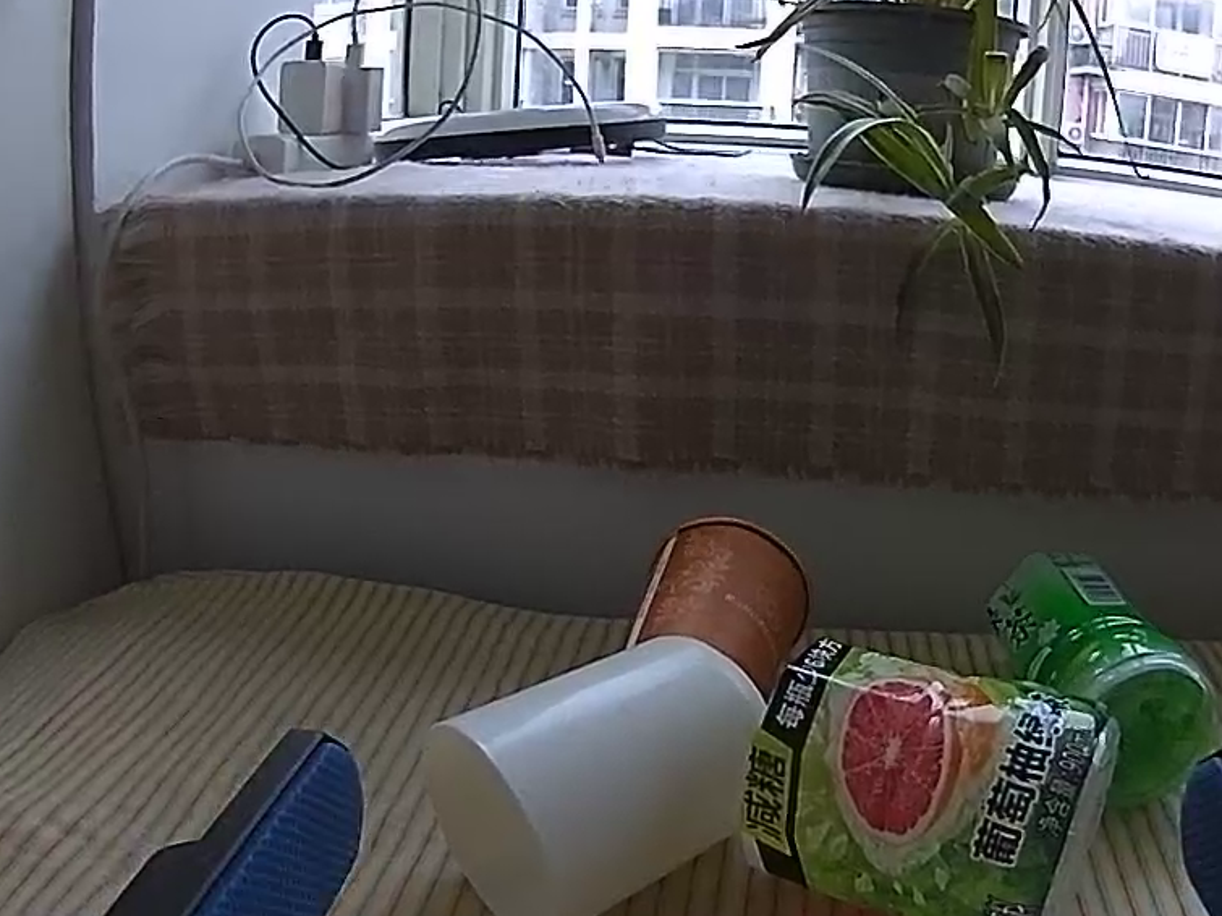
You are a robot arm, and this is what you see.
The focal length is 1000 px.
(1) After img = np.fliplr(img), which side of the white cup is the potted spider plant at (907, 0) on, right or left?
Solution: left
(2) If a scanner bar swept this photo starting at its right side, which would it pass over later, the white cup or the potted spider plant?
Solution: the white cup
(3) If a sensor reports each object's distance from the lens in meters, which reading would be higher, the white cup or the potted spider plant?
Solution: the potted spider plant
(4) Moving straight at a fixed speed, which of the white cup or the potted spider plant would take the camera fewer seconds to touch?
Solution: the white cup
